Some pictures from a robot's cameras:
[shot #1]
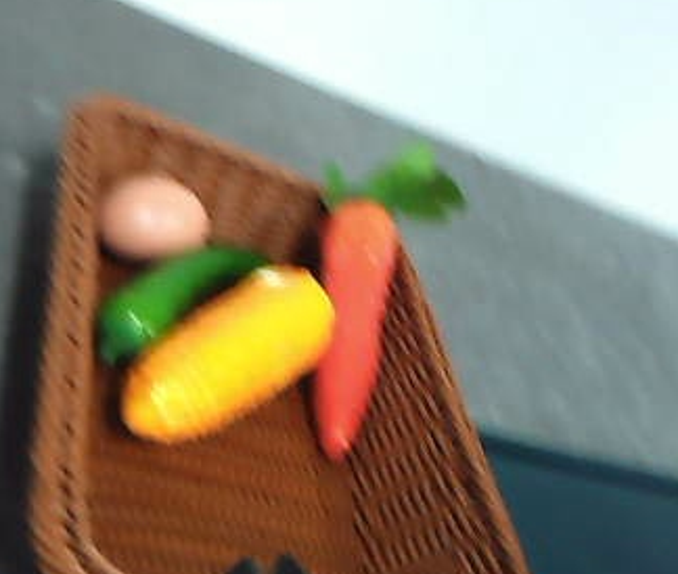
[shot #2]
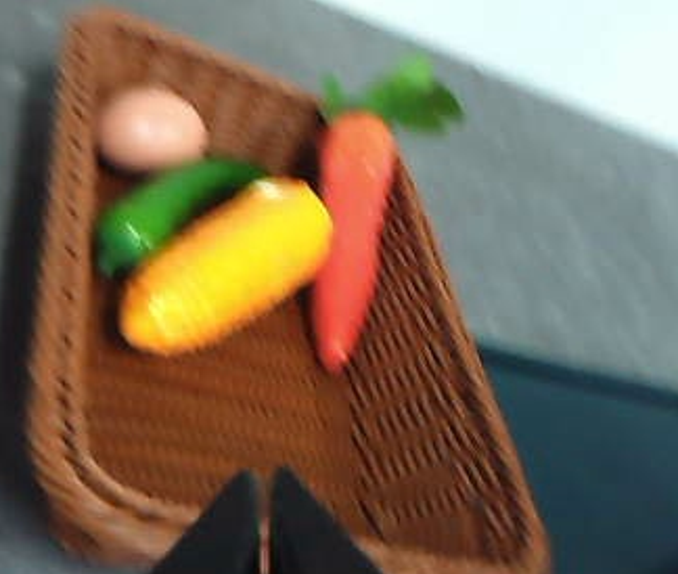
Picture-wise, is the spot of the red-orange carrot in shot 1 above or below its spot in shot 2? below
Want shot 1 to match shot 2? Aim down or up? down
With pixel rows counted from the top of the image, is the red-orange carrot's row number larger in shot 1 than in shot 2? yes
